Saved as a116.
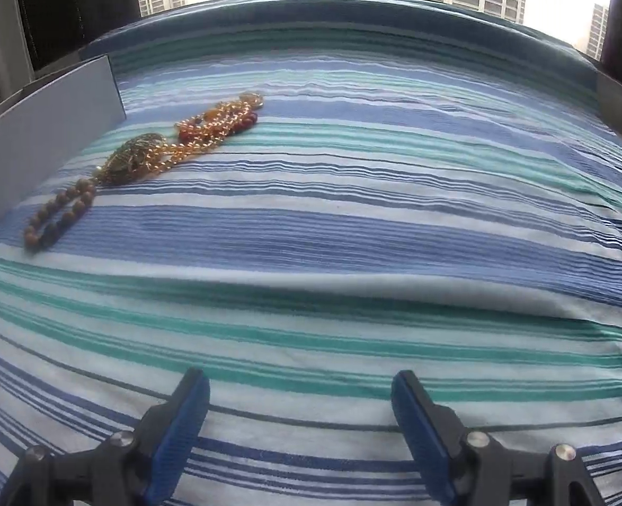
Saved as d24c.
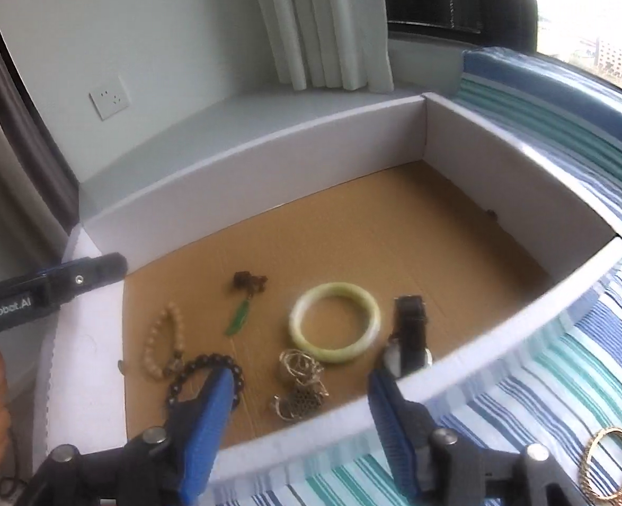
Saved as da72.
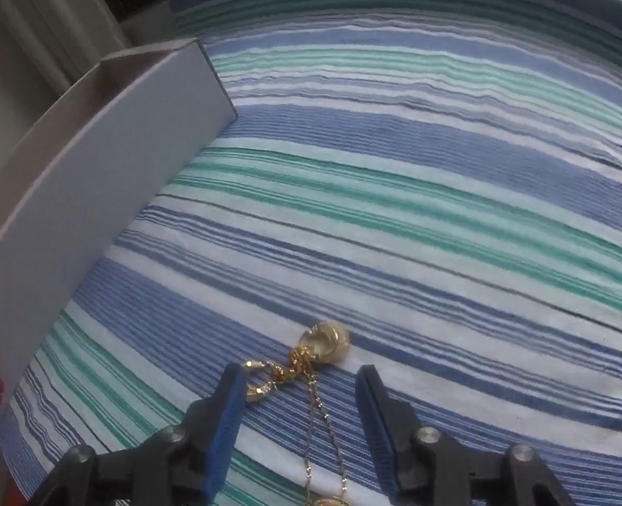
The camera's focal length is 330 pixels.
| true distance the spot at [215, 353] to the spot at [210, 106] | 0.23 meters |
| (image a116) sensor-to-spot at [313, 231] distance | 0.19 meters |
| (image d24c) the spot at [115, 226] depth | 0.34 meters |
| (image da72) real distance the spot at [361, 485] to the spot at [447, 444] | 0.09 meters |
